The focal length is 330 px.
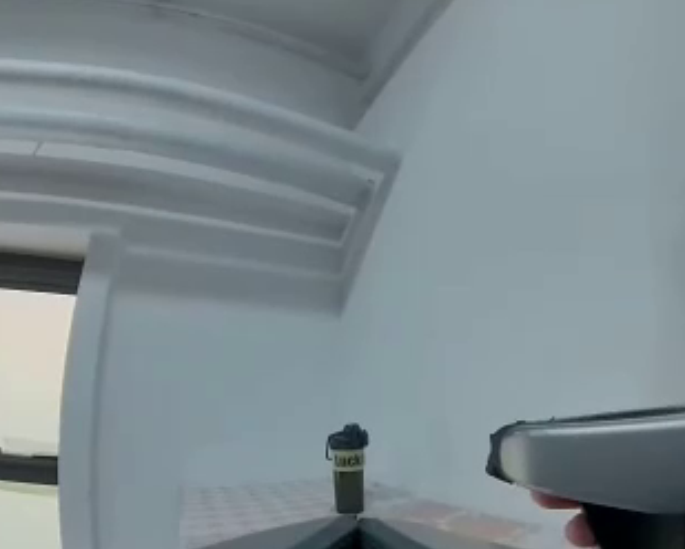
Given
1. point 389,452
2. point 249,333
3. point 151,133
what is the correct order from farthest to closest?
1. point 249,333
2. point 151,133
3. point 389,452

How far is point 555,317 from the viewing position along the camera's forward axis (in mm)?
588

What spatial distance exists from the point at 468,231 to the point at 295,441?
40.17 inches

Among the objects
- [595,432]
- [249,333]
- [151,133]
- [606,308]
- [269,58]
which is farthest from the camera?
[269,58]

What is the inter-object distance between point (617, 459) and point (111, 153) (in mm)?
1556

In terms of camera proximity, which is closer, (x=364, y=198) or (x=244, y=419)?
(x=244, y=419)

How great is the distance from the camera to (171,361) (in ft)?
3.808

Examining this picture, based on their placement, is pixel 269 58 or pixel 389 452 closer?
pixel 389 452

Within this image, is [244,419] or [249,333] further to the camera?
[249,333]

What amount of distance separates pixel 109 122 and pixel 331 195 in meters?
0.885

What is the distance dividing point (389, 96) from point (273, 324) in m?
1.144

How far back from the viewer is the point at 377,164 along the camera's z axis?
4.183ft

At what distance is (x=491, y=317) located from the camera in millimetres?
740

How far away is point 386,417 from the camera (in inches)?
40.24

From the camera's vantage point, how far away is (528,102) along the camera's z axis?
754mm

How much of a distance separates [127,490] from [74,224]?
104.0 centimetres

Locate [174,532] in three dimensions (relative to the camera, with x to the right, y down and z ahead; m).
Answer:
(-0.633, 0.893, 0.908)

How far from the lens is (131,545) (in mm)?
830

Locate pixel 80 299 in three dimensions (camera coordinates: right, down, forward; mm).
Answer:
(-967, 55, 1078)

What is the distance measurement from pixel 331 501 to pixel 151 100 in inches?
52.31

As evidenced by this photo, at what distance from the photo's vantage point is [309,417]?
129.1cm

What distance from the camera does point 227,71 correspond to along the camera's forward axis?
1661 mm

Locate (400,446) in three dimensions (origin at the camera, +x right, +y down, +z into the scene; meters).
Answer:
(0.177, 0.531, 0.931)
